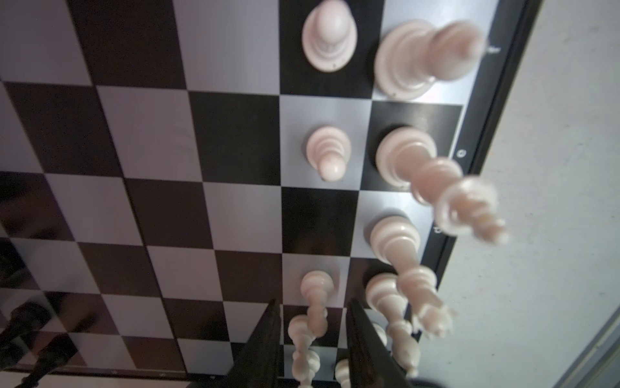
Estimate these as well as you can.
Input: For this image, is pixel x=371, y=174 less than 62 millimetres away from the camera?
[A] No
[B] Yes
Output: [A] No
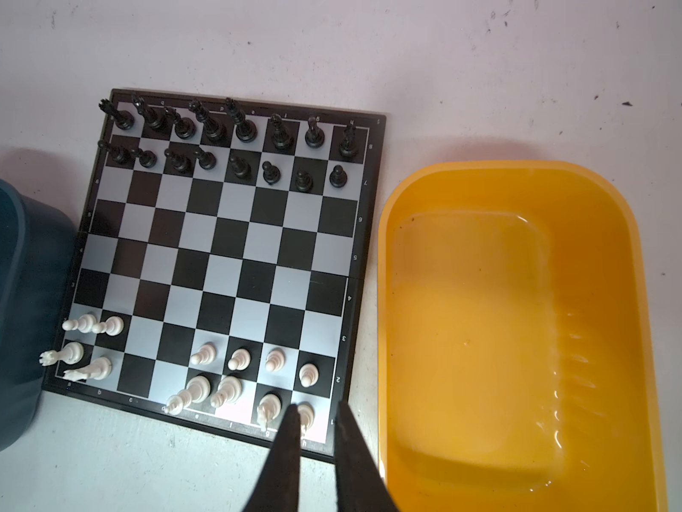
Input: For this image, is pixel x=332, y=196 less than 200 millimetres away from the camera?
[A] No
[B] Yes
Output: [A] No
